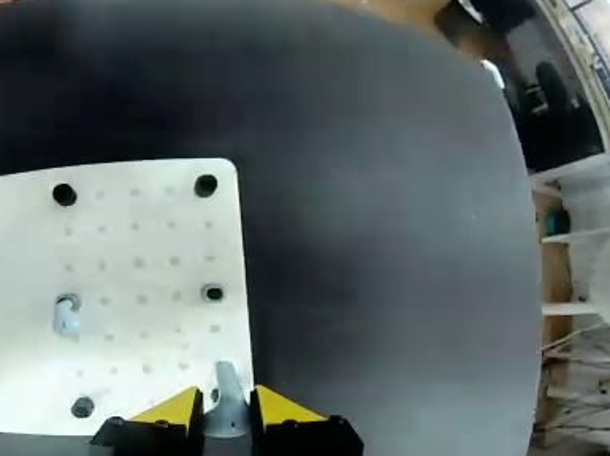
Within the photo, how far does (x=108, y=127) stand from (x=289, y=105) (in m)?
0.122

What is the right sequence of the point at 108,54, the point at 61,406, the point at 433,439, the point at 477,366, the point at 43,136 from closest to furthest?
the point at 61,406 < the point at 43,136 < the point at 108,54 < the point at 433,439 < the point at 477,366

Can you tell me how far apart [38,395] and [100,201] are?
11.8cm

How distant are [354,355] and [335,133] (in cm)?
15.6

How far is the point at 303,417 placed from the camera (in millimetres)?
87

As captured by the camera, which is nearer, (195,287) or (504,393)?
(195,287)

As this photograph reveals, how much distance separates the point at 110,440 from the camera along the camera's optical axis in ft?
0.211

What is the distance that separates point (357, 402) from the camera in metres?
0.210

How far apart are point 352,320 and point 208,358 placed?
0.098 metres

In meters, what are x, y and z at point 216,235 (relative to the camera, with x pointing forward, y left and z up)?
(0.184, 0.049, -0.004)

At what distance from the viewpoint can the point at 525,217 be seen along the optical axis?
1.136 feet

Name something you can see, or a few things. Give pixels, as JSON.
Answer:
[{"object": "small pale blue earbud", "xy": [221, 387]}]

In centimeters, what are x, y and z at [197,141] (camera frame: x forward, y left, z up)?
(19.6, 6.4, 5.5)

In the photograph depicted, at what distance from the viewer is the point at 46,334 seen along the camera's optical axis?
13.4cm

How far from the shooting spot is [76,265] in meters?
0.149

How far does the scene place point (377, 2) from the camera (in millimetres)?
1502

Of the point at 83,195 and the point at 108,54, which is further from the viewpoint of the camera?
the point at 108,54

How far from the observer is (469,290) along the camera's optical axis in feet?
0.902
